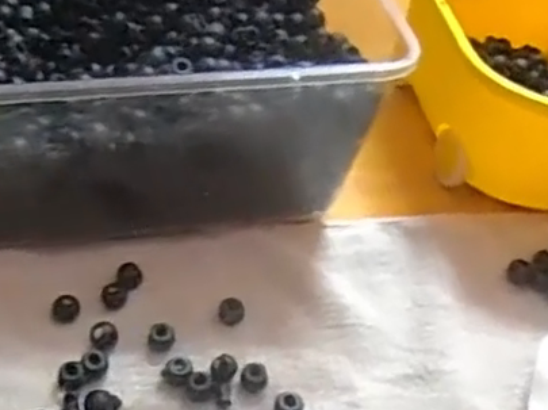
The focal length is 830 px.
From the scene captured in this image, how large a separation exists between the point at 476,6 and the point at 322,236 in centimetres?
27.7

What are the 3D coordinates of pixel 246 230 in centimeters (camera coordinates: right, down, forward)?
(-1.8, 1.6, 53.3)

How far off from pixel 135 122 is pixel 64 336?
12.7 centimetres

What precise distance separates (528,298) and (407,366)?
9.8 cm

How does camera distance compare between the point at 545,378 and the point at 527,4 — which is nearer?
the point at 545,378

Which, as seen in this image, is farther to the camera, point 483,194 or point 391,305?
point 483,194

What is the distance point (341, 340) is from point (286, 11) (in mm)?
223

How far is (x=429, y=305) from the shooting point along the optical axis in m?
0.508

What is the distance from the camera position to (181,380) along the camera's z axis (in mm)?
447

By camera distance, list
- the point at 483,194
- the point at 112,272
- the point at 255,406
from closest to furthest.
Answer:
the point at 255,406 → the point at 112,272 → the point at 483,194

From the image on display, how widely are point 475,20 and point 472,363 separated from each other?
0.335m

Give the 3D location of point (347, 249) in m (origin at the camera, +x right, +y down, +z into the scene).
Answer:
(0.046, 0.028, 0.534)

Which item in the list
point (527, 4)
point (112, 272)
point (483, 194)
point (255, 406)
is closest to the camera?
point (255, 406)

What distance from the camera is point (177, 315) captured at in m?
0.480

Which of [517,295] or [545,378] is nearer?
[545,378]

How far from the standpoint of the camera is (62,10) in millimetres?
571

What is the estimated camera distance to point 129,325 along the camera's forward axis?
0.470 metres

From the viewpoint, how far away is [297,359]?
473 mm

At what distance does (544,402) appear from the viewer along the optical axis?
45.0 cm

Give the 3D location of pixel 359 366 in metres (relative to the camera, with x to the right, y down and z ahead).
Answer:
(0.048, 0.091, 0.475)

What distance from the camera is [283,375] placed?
46.4 centimetres

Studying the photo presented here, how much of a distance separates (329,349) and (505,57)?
0.310m

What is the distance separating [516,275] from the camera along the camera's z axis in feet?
1.741
